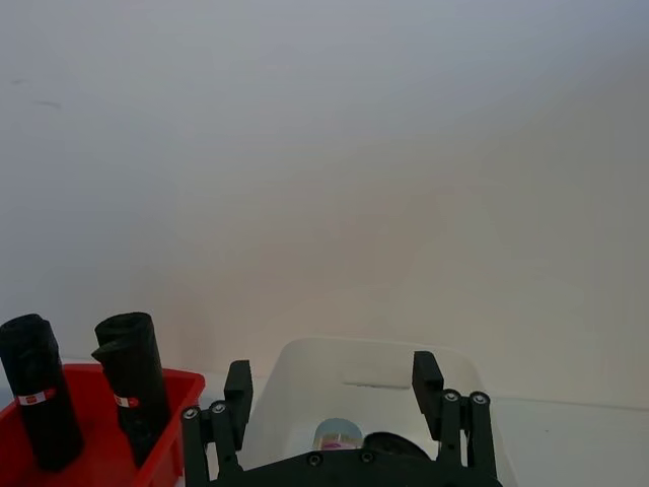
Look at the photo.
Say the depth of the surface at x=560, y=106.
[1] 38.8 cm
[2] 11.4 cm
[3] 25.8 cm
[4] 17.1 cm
1
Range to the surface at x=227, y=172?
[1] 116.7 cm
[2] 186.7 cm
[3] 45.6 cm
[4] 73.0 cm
3
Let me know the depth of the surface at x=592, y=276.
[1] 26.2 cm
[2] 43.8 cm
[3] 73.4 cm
2
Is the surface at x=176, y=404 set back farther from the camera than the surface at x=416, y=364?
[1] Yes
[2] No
1
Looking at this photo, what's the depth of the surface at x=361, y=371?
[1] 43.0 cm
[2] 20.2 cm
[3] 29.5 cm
1
